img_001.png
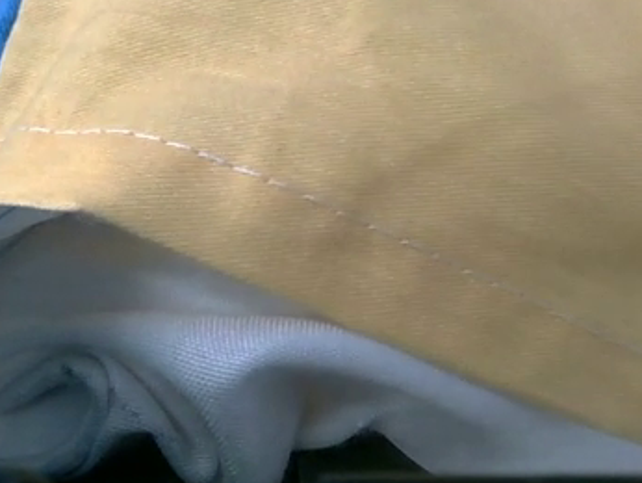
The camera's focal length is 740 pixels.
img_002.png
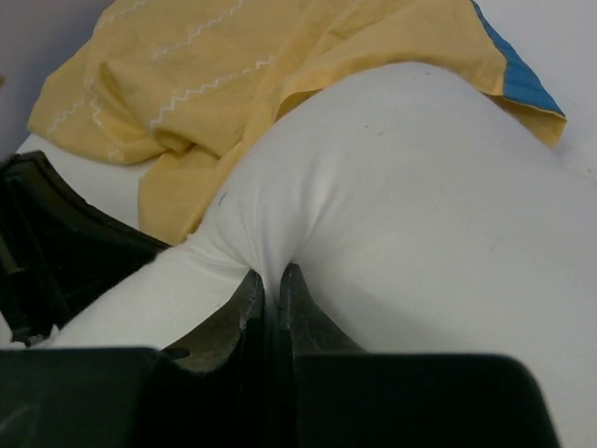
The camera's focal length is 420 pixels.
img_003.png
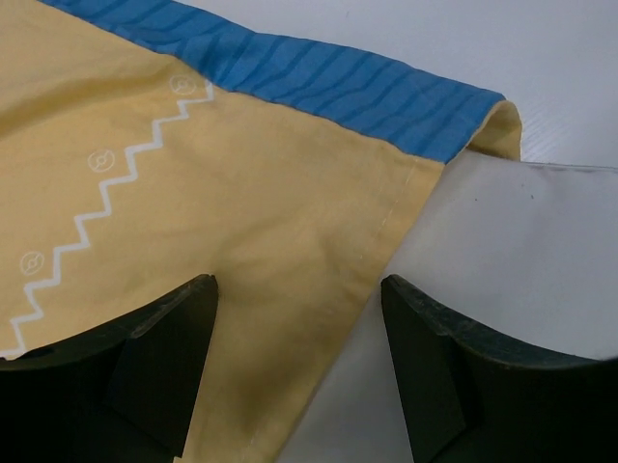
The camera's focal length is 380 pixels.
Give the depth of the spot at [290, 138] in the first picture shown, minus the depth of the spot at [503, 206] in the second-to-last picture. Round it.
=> -0.06 m.
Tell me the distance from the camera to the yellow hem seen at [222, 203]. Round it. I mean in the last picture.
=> Approximately 0.15 m.
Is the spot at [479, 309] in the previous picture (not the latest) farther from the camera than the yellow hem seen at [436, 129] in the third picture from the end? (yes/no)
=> Yes.
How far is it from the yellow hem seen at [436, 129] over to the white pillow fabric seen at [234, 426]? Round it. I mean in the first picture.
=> Approximately 0.05 m.
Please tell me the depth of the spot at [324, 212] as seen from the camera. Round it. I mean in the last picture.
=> Approximately 0.15 m.
